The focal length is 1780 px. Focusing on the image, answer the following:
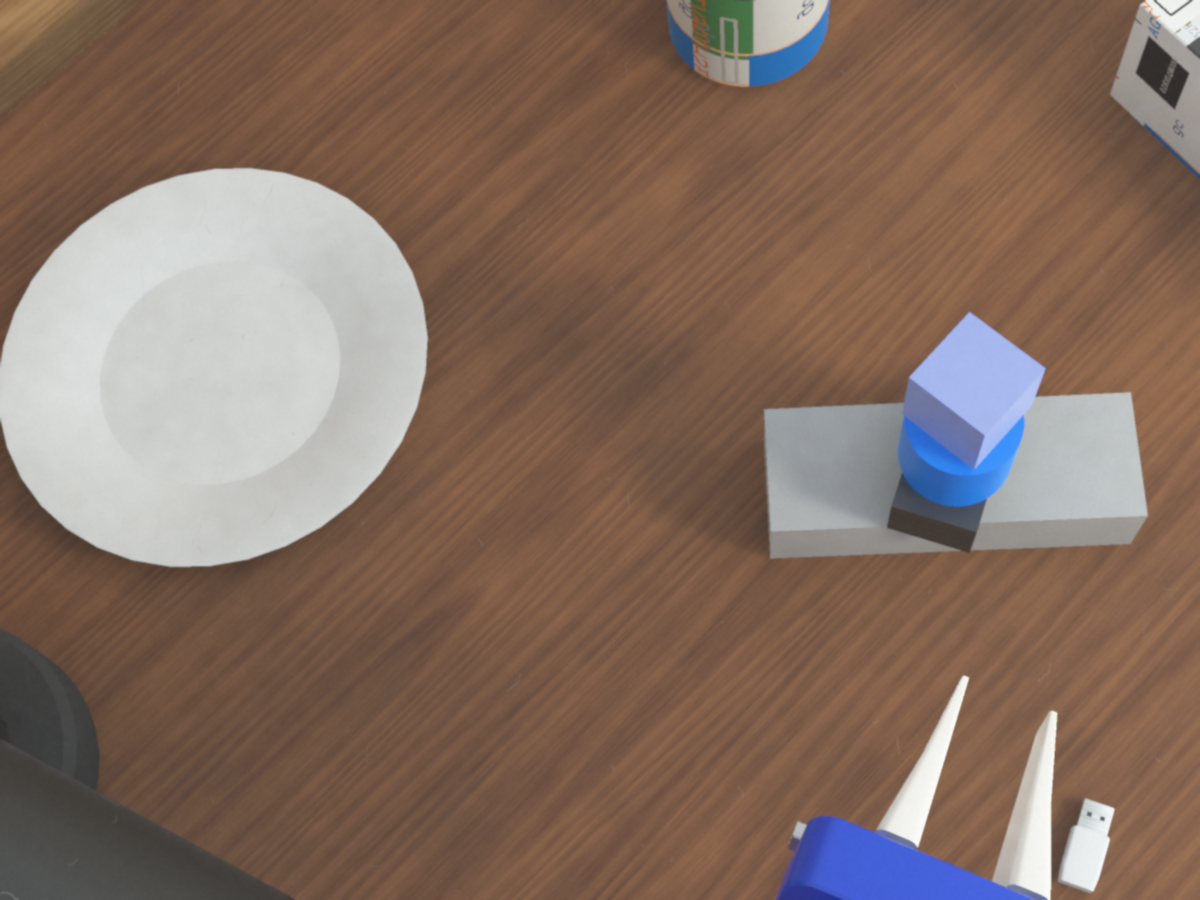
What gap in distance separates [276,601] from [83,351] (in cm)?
15.4

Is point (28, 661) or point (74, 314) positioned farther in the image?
point (74, 314)

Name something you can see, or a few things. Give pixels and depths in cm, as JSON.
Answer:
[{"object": "cube", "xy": [972, 390], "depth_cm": 64.4}, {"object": "plug", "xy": [1086, 847], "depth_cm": 70.2}]

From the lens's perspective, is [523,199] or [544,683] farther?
[523,199]

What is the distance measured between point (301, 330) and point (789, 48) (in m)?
0.260

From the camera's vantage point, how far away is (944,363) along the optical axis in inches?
25.53

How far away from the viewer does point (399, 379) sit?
79.3 cm

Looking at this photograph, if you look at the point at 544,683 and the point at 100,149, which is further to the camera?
the point at 100,149

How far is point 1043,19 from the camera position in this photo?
851 millimetres

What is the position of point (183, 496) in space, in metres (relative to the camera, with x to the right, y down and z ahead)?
(-0.184, 0.021, 0.789)

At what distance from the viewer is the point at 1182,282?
79.5cm

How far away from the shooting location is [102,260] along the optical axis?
32.69 inches

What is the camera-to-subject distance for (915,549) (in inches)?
29.75

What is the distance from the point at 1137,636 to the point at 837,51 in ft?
1.022

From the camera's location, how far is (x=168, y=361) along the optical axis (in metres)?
0.818

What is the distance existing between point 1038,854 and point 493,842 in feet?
0.830

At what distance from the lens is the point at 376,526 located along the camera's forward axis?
30.87 inches

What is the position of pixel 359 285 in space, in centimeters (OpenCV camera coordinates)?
(-11.0, -7.5, 81.6)
